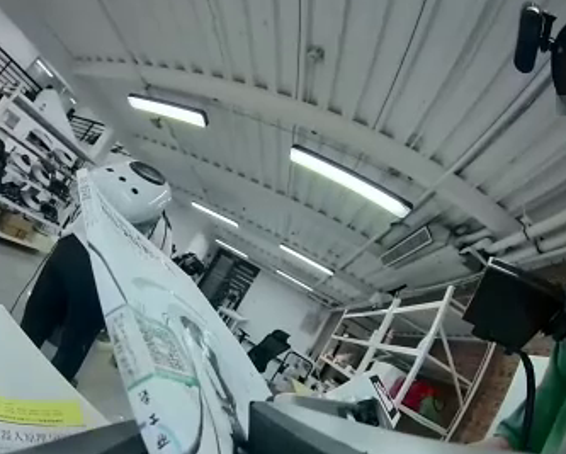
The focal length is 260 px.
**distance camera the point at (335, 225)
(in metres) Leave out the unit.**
3.83

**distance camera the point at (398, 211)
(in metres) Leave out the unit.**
2.49

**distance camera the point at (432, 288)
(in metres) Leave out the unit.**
3.58

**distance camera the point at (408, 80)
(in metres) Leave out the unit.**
1.65

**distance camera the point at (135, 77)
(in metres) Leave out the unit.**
2.75

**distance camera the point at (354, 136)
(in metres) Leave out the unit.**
2.35

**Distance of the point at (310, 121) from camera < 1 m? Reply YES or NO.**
NO

